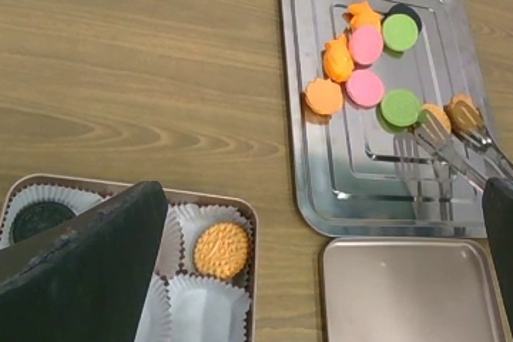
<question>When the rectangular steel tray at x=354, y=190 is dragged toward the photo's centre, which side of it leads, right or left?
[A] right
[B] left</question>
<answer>B</answer>
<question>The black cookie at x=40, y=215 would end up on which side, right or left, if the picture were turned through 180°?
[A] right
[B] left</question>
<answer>A</answer>
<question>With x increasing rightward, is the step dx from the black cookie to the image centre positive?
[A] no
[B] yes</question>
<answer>B</answer>
